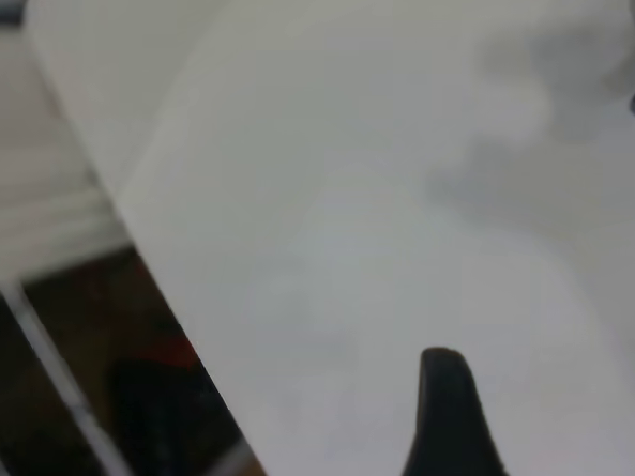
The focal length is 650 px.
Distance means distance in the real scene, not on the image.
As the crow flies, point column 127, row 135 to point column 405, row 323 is two hundred sixty-eight millimetres.
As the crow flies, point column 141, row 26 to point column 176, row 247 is one hundred seventy-four millimetres.
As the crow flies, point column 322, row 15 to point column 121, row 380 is one thousand one hundred seventy-eight millimetres.
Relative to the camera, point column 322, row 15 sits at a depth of four hundred forty-seven millimetres.
